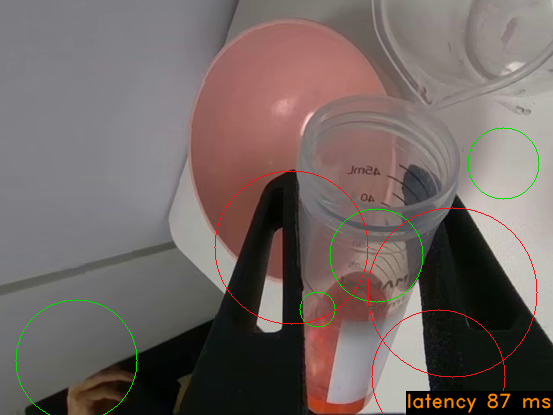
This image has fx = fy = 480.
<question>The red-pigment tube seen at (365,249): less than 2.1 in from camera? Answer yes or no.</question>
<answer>No</answer>
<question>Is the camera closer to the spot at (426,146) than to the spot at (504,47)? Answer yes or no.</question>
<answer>Yes</answer>
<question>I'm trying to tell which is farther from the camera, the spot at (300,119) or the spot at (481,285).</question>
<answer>The spot at (300,119)</answer>
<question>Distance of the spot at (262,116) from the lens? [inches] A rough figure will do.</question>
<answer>13 in</answer>
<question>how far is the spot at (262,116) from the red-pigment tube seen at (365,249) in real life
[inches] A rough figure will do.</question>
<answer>10 in</answer>
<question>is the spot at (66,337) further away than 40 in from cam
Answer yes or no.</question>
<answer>No</answer>
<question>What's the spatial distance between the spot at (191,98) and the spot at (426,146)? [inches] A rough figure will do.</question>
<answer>12 in</answer>
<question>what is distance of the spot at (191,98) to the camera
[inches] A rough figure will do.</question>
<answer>16 in</answer>
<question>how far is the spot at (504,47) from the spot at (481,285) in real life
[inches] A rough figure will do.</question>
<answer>9 in</answer>
